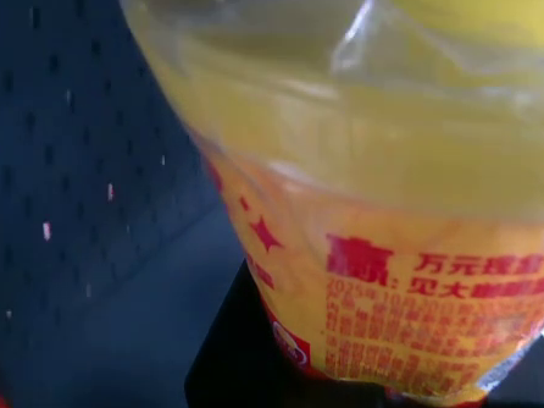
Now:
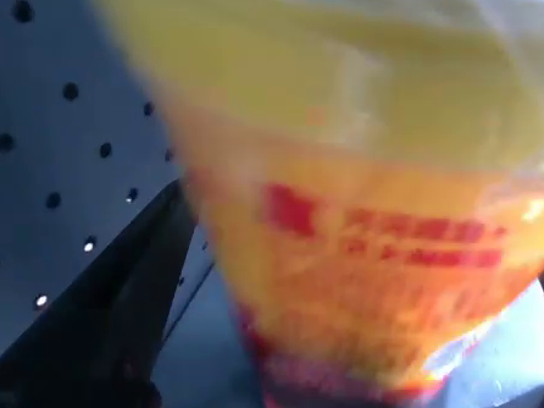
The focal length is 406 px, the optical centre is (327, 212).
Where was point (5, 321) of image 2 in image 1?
[176, 147]
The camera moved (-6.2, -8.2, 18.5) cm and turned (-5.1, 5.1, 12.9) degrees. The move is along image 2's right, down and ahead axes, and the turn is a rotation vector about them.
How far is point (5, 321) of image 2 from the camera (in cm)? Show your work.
Match in image 1: (176, 147)
Lens distortion: too large to triangulate
Depth by eye: about 12.2 cm
